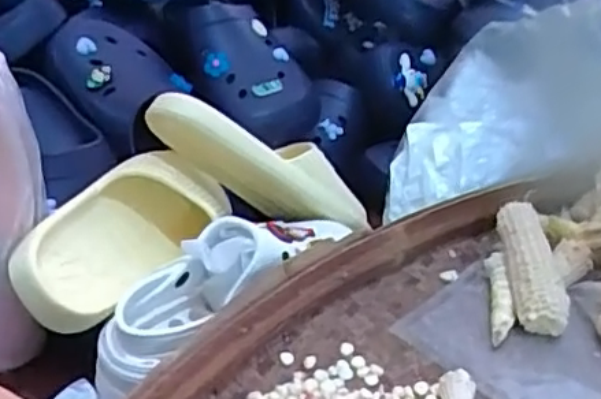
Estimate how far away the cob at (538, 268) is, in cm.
61.2
